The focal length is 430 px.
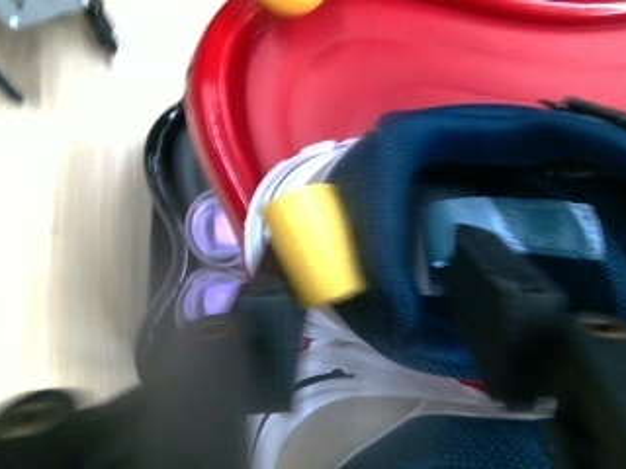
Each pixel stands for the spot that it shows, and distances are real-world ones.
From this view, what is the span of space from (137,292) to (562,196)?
16.64 inches

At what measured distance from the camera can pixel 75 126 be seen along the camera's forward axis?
0.428 meters

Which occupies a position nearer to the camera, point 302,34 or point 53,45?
point 302,34

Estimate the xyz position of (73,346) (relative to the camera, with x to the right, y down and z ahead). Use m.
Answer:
(-0.233, 0.110, 0.431)

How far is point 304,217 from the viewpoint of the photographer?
0.096 meters

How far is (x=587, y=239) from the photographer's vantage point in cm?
10.8

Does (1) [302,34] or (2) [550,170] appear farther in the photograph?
(1) [302,34]

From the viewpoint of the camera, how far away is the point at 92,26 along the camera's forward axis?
1.373 ft

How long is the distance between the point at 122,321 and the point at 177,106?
0.753 ft

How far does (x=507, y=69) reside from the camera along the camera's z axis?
0.190m

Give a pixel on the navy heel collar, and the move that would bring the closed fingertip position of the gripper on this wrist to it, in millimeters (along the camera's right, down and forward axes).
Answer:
[515, 147], offset (49, -34, 21)

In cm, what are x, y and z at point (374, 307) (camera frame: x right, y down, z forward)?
(1.6, 1.8, 10.6)

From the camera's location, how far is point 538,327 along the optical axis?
71mm

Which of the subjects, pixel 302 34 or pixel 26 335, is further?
pixel 26 335

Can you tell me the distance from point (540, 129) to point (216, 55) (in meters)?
0.122

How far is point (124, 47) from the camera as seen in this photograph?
44.4cm

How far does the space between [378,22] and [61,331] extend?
0.409 meters

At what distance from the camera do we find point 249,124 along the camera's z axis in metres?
0.184
